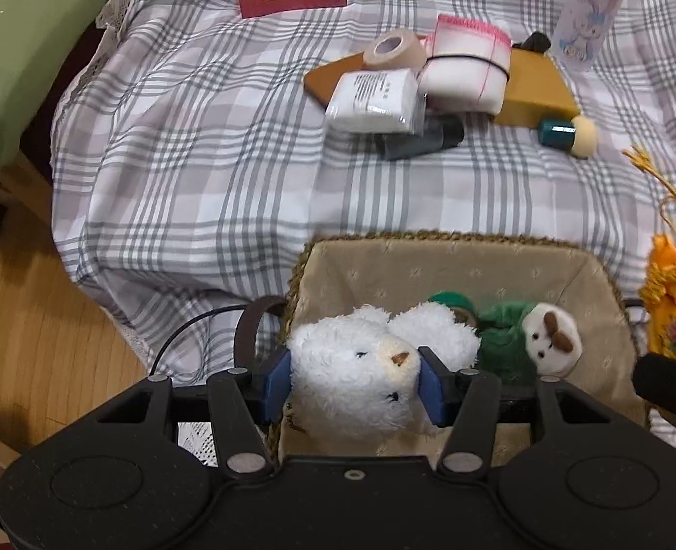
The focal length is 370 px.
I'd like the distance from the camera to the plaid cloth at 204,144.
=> It's 29.6 cm away.
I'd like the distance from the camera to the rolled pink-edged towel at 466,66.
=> It's 23.9 cm away.
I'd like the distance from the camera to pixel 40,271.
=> It's 93.5 cm away.
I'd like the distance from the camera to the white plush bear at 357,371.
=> It's 12.9 cm away.
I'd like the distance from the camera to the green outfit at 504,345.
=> It's 24.9 cm away.
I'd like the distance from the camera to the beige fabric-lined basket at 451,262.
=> It's 26.0 cm away.
